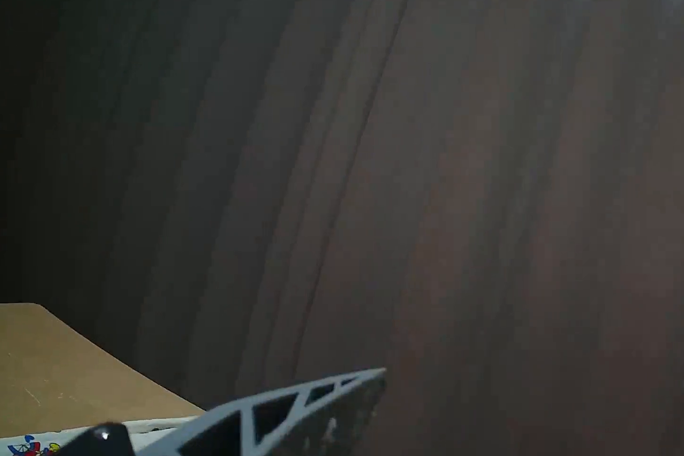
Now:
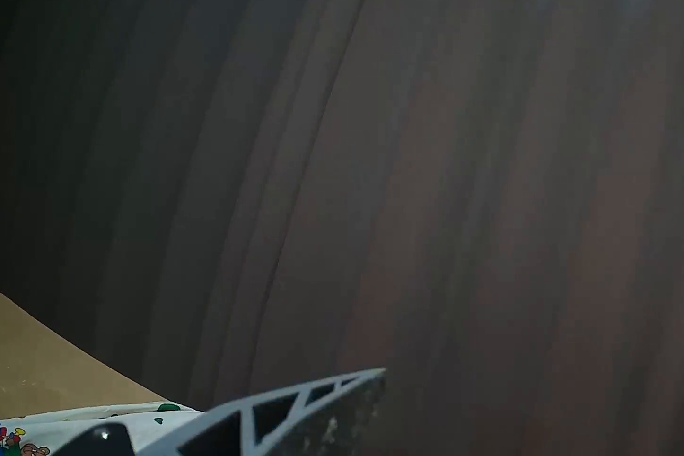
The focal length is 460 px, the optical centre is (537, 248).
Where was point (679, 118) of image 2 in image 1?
out of view
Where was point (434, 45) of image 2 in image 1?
[473, 58]
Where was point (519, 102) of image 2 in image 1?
[558, 112]
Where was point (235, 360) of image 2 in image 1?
[276, 372]
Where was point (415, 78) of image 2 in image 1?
[454, 91]
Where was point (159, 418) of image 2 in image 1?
hidden
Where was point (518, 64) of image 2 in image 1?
[556, 74]
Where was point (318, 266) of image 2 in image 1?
[359, 278]
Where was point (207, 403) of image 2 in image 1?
hidden
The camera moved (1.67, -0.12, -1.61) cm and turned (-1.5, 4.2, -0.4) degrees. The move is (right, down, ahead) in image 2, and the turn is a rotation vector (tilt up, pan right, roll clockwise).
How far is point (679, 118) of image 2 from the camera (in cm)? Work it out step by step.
In image 1: out of view, so can't triangulate
Estimated depth ≈ 105.8 cm
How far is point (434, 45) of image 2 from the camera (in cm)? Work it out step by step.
In image 1: (473, 58)
Lens distortion: small
With the camera's turn undone = (473, 58) rotated by (1.5, -4.2, 0.4) degrees = (439, 41)
Disparity in x = 439 - 434 = 5 px, too small to triangulate
Estimated depth ≈ 112.8 cm
